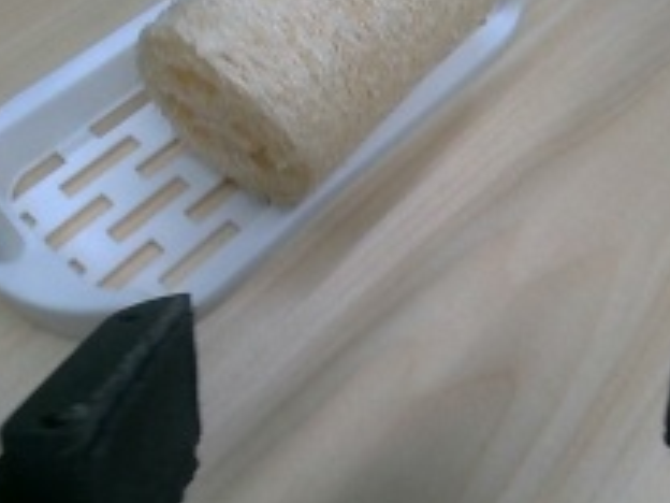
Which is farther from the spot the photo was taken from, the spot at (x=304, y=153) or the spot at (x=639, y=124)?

spot at (x=639, y=124)

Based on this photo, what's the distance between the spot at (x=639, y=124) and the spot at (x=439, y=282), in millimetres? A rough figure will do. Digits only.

75

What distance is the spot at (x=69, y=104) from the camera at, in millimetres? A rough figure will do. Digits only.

175

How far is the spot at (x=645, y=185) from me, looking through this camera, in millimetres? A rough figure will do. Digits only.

177

